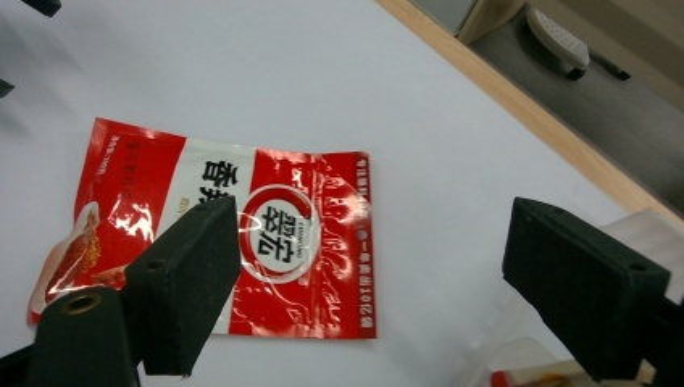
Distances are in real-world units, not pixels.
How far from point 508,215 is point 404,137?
12.8cm

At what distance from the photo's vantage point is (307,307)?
249 millimetres

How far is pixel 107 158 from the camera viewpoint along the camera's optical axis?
260 millimetres

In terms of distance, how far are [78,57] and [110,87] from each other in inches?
1.89

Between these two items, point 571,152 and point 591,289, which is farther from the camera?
point 571,152

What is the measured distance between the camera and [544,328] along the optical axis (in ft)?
0.95

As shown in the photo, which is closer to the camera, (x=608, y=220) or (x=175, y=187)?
(x=175, y=187)

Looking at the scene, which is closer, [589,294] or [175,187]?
[589,294]

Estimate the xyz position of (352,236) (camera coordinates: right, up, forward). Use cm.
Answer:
(0.9, -3.4, 28.1)

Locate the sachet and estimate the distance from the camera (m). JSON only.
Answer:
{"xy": [315, 266], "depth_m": 0.265}

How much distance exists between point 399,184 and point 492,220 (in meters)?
0.10

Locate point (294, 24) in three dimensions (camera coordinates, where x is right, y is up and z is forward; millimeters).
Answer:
(-55, 199, 413)

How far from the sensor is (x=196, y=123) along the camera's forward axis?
31.1 cm

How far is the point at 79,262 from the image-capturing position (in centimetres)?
22.0

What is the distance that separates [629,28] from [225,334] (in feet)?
4.70

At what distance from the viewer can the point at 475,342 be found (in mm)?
270

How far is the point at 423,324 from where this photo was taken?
26.8 centimetres

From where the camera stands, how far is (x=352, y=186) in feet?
0.99
